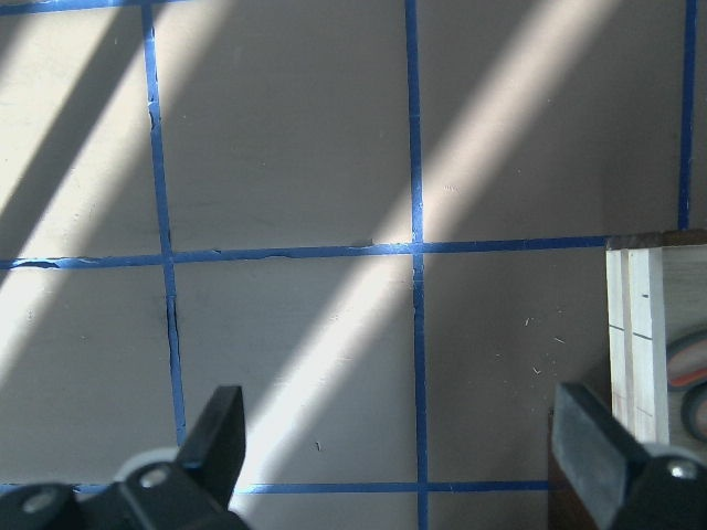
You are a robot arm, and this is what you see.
The camera is separated from the spot at pixel (264, 140) by forty-seven centimetres.
In camera coordinates, the spot at pixel (481, 332) has a depth of forty-eight centimetres.
The depth of the spot at pixel (355, 402) is fifty centimetres.
The distance from the camera to the spot at pixel (114, 165) comes out to forty-eight centimetres.
The distance separating the spot at pixel (306, 345) and the spot at pixel (264, 140) is roughly nineteen centimetres.
